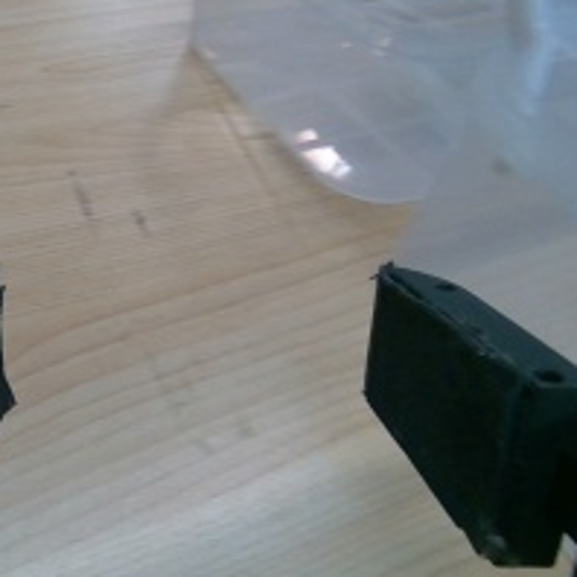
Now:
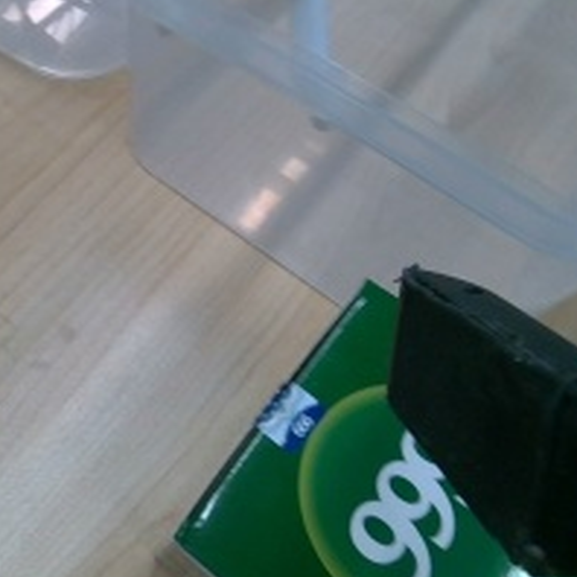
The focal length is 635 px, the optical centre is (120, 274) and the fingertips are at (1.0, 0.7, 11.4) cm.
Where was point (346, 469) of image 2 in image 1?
out of view
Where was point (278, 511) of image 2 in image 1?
out of view
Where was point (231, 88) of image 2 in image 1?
[560, 255]
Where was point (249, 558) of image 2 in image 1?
out of view
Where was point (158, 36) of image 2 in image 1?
[492, 173]
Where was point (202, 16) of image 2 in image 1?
[570, 166]
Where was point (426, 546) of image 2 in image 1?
out of view
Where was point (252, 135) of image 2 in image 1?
[559, 312]
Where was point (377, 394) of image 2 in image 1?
out of view
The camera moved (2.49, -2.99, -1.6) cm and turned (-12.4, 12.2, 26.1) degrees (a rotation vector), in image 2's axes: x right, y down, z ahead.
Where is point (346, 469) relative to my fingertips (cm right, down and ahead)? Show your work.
In image 1: out of view, so can't triangulate
Depth by eye ≈ 14.6 cm
Right of the camera = (x − centre x) × depth / focal length = (346 − 120) × 14.6 / 635 = 5.2 cm
Down from the camera = (y − centre y) × depth / focal length = (469 − 274) × 14.6 / 635 = 4.5 cm
From the fingertips = (right, down, depth) − fingertips = (5.2, 4.5, 14.6) − (1.0, 0.7, 11.4) = (4.2, 3.8, 3.2) cm
If I closed now, would that point be between the fingertips? no
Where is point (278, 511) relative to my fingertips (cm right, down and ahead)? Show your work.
In image 1: out of view, so can't triangulate
Depth by eye ≈ 14.2 cm
Right of the camera = (x − centre x) × depth / focal length = (278 − 120) × 14.2 / 635 = 3.5 cm
Down from the camera = (y − centre y) × depth / focal length = (511 − 274) × 14.2 / 635 = 5.3 cm
From the fingertips = (right, down, depth) − fingertips = (3.5, 5.3, 14.2) − (1.0, 0.7, 11.4) = (2.5, 4.6, 2.8) cm
If I closed now, would that point be between the fingertips? no
